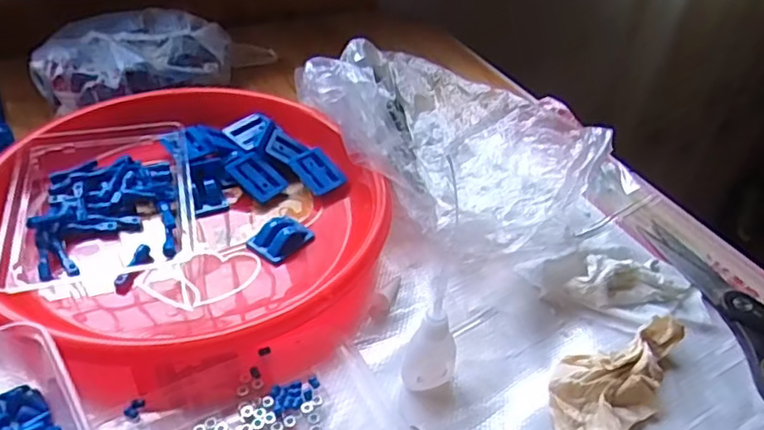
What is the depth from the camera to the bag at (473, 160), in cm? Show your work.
Opposite edges: (297, 86), (588, 187)
Actual size parallel to the image plane ≈ 26.5 cm
Size in the image = √((588 - 297)² + (187 - 86)²) = 308 px
Focal length ≈ 610 px
Depth = focal length · actual size / size in the image = 610 · 26.5 / 308 = 52.5 cm
